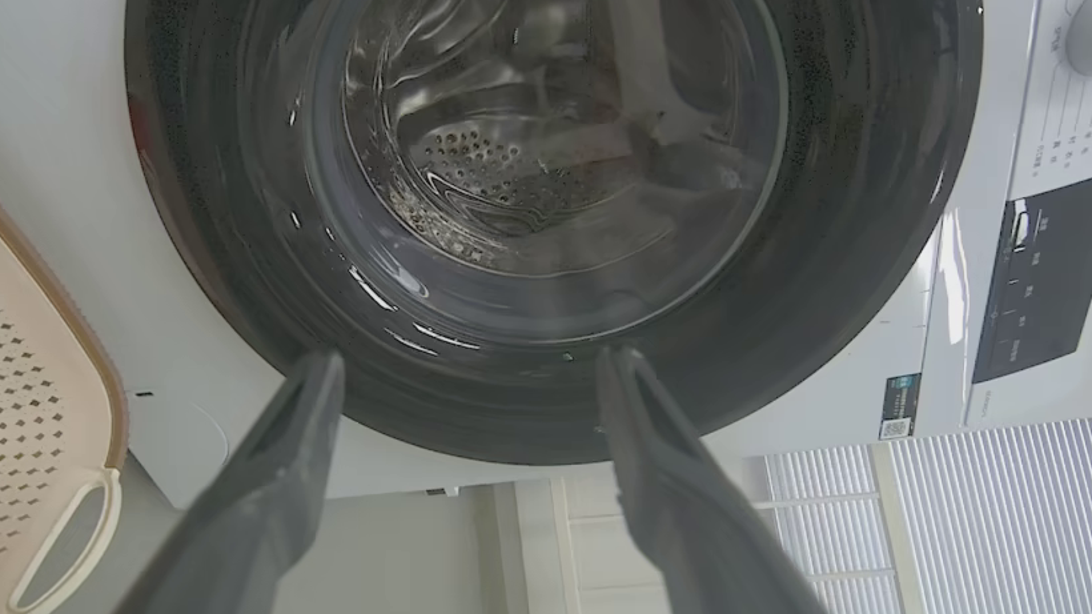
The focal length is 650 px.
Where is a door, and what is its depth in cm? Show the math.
Position in the image: (874, 133)
Opposite edges: (143, 166), (959, 166)
Span in pixels = 959 − 143 = 816 px
True span ≈ 49.1 cm
Distance from the camera = focal length × true span ÷ span in pixels = 650 × 49.1 ÷ 816 = 39.1 cm
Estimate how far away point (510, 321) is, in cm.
52.0
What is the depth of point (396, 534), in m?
1.26
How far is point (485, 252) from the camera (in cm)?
51.0
